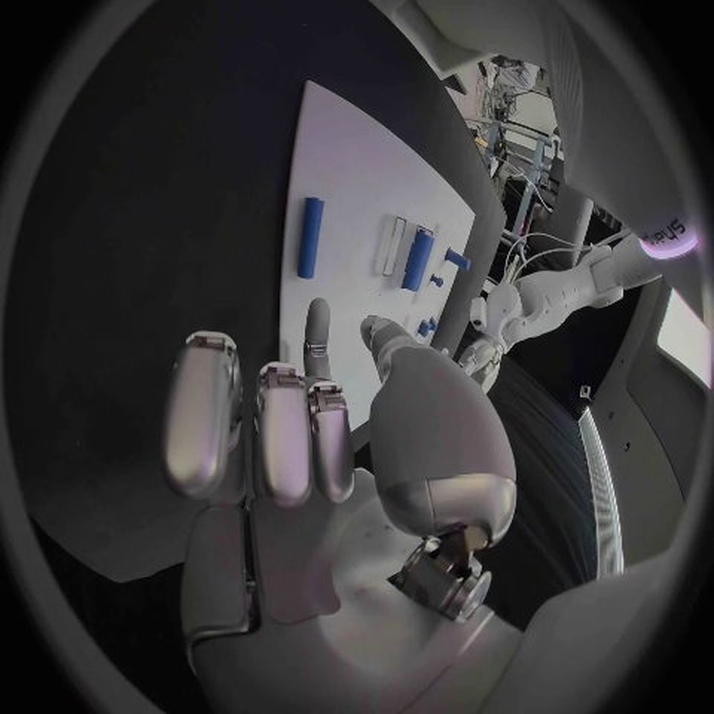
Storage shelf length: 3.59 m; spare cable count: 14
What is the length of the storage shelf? 3.59 m
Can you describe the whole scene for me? A silvery robot hand reaches over a dark surface with a white board lying on it. Several blue pieces of different shapes sit on the board. A pale robot arm is on the right, with cables and equipment in the background.
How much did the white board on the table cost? Can't tell from the photo.
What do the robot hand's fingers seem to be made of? They look like smooth silvery metal or metallic-coated plastic.
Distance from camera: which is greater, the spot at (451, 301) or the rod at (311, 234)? the spot at (451, 301)
